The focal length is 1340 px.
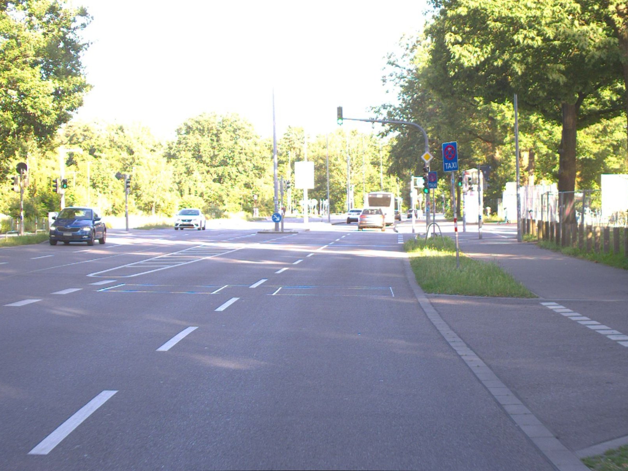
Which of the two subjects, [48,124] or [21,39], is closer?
[21,39]

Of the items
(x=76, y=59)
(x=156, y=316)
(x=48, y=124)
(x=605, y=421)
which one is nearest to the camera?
(x=605, y=421)

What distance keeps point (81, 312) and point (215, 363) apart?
20.1 feet

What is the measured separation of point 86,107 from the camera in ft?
192

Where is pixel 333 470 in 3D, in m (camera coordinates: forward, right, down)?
(8.08, 0.12, 1.40)

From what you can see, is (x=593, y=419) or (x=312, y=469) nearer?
(x=312, y=469)

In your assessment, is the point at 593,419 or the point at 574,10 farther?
the point at 574,10

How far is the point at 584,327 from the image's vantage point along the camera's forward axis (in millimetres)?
17439

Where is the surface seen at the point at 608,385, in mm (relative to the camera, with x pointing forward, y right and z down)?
(11676, 2554, 1293)

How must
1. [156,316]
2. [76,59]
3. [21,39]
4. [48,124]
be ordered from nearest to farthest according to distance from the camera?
[156,316] < [21,39] < [76,59] < [48,124]

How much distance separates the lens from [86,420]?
9663 millimetres

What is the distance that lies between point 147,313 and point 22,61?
3912 centimetres

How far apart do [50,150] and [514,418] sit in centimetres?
5252

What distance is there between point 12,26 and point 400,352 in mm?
42178

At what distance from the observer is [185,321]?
18.1 m

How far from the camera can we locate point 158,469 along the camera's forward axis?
794 centimetres

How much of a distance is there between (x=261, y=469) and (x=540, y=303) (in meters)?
14.2

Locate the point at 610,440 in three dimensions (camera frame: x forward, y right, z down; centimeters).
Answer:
(903, 199, 137)

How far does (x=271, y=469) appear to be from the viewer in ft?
26.4

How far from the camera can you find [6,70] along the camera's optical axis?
188 feet

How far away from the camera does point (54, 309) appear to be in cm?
1952

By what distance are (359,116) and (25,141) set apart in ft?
50.7

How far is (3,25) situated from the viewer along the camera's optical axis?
166 ft
